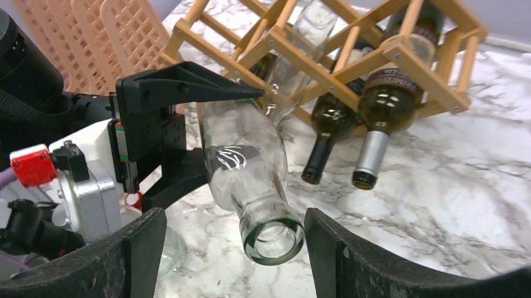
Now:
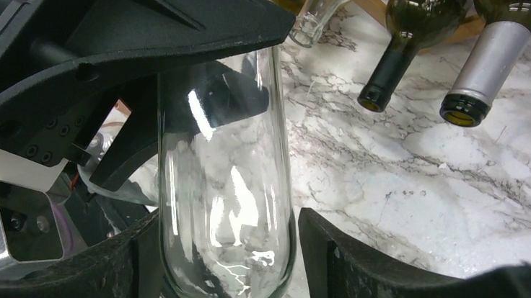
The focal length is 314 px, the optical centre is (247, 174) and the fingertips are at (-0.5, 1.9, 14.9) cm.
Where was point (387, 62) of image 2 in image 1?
[316, 152]
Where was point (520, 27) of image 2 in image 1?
[383, 134]
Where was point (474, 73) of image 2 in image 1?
[365, 158]
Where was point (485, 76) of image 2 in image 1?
[371, 160]
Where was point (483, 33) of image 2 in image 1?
[366, 136]
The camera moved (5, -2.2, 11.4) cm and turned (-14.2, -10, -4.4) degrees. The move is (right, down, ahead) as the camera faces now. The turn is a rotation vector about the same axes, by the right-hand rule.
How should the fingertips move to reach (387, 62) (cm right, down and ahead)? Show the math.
Match in image 1: (316, 152)
Lens distortion: small, but the shift is too small to rely on once the turn is undone
Depth by eye: about 31.0 cm
Right of the camera: about 13.9 cm
Down from the camera: about -11.2 cm
Offset = (right, down, depth) - fingertips = (13.9, -11.2, 31.0) - (-0.5, 1.9, 14.9) = (14.4, -13.1, 16.1) cm
Between the fingers? no
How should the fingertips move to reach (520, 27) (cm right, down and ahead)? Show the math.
Match in image 1: (383, 134)
Lens distortion: small
Without the rotation = (383, 134) rotated by (14.2, 10, 4.4) degrees = (473, 57)
Disparity in x = 473 - 520 = -47 px
Pixels from centre = 473 - 247 = 226 px
Depth = (focal length * move right - pixels from centre * move ahead) / disparity = (314 * 5 - 226 * 11.4) / (-47) = (1570 - 2576.4) / (-47) = -1006.4 / (-47) = 21.4 cm
Right of the camera: about 18.8 cm
Down from the camera: about -10.2 cm
Offset = (right, down, depth) - fingertips = (18.8, -10.2, 21.4) - (-0.5, 1.9, 14.9) = (19.3, -12.1, 6.5) cm
Between the fingers? no
